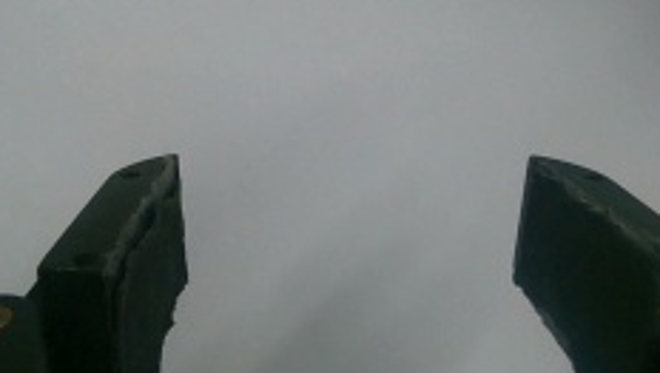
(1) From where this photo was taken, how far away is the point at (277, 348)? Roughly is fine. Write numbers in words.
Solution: One hundred seventy-two millimetres.
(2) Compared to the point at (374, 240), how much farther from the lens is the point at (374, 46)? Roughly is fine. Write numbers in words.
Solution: Forty-three millimetres.
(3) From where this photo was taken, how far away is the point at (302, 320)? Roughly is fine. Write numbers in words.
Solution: One hundred seventy-eight millimetres.
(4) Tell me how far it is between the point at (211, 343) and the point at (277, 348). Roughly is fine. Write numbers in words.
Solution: Eighteen millimetres.
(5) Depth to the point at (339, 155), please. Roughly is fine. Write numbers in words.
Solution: Two hundred nine millimetres.
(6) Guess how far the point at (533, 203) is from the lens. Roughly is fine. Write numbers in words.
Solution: One hundred millimetres.
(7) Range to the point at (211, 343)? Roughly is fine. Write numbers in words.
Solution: One hundred sixty-nine millimetres.
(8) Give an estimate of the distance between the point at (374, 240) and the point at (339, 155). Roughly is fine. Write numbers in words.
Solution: Thirty-three millimetres.
